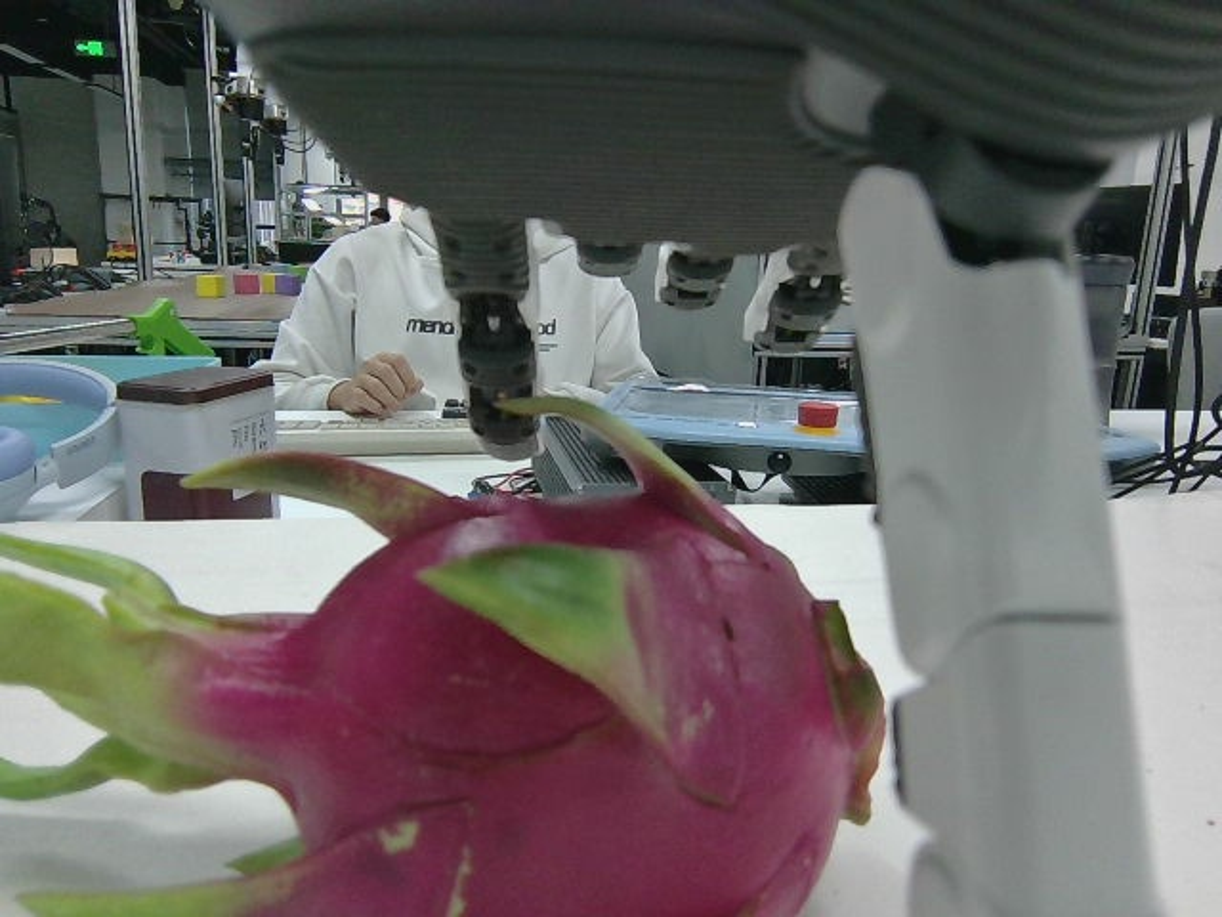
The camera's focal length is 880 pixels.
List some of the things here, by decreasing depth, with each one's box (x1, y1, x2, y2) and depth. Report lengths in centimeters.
1. white keyboard: [277, 411, 483, 457], 93.8 cm
2. red and yellow button: [796, 401, 838, 436], 64.2 cm
3. white and brown container: [118, 367, 277, 520], 53.4 cm
4. pink dragon fruit: [0, 399, 884, 917], 13.3 cm

